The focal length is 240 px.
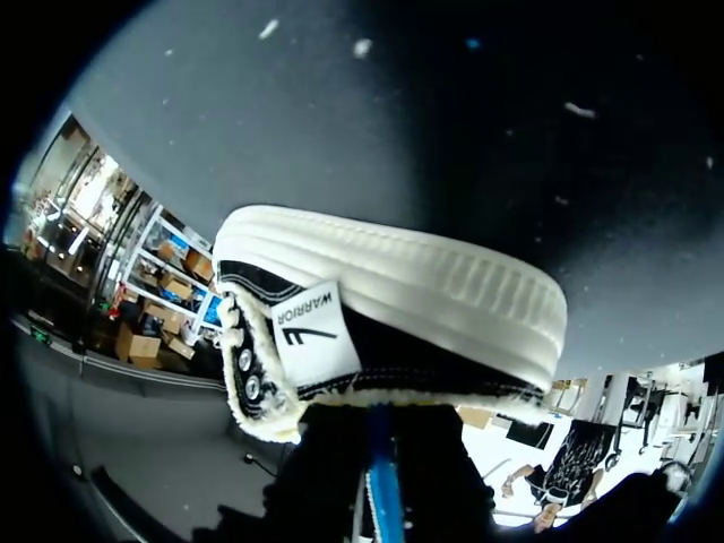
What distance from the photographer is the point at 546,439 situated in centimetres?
191.9

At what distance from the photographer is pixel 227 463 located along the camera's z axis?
2.480 metres

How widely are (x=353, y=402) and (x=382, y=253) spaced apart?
0.177 feet

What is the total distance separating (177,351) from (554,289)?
11.323 ft

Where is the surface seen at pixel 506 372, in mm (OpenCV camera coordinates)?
(41, 26, 64)

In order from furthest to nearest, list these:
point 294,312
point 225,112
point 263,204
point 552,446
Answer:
point 552,446 > point 263,204 > point 294,312 > point 225,112

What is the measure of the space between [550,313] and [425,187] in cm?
5.9

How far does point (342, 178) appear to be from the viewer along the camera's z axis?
0.226 feet

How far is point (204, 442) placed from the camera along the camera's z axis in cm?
248.0

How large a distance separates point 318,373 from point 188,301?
3239mm

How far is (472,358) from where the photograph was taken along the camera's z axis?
6.8 centimetres

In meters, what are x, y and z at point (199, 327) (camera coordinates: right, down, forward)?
(-2.327, 0.497, 2.451)

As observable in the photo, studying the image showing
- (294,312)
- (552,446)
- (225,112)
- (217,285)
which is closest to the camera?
(225,112)

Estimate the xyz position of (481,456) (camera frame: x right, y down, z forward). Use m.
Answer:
(1.361, 2.184, 2.325)

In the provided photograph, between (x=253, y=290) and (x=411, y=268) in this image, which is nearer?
(x=411, y=268)

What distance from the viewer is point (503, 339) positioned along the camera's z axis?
6.5cm

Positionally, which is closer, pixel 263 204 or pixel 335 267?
pixel 335 267

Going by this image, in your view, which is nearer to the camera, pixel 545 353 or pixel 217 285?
pixel 545 353

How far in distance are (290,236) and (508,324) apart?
9.7 cm

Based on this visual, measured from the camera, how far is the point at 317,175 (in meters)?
0.072

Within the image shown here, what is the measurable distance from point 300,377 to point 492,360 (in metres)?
0.071

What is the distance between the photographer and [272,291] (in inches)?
4.25

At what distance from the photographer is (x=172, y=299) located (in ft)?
6.554
